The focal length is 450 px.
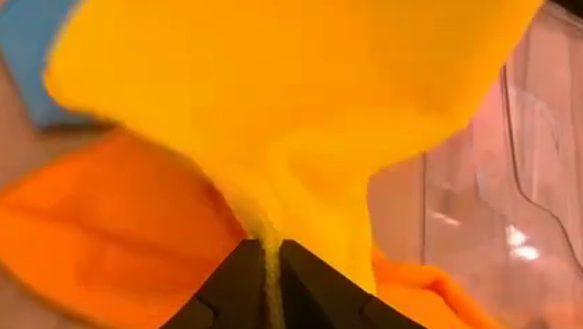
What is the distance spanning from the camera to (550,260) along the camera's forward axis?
37.2 cm

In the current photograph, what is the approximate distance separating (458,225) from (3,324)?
0.986 feet

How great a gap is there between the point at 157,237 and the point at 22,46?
0.430 feet

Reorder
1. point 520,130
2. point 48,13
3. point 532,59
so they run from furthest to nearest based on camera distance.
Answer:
1. point 532,59
2. point 520,130
3. point 48,13

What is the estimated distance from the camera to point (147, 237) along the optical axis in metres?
0.23

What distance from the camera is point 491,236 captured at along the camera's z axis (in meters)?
0.35

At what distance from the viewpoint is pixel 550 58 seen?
49.7cm

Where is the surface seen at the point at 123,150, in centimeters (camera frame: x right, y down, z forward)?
(-9.5, -0.8, 24.2)

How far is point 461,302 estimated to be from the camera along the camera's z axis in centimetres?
26.9

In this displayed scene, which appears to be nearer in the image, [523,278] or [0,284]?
[0,284]

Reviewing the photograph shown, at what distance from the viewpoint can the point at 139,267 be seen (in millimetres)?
220

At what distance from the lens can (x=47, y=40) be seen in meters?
0.23

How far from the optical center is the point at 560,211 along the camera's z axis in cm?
40.1

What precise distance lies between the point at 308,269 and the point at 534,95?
1.443 ft

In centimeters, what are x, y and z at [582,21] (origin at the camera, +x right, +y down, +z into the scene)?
(32.9, -16.3, 56.0)

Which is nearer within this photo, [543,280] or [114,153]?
[114,153]

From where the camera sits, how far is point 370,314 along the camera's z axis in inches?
2.75

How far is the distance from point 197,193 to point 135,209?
0.114ft

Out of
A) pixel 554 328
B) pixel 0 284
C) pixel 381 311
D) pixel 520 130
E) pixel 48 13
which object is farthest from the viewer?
pixel 520 130

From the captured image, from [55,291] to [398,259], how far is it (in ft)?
0.70

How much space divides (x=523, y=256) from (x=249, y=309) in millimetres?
345

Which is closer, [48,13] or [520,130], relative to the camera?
[48,13]

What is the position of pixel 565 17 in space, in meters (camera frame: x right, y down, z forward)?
(0.305, -0.165, 0.548)
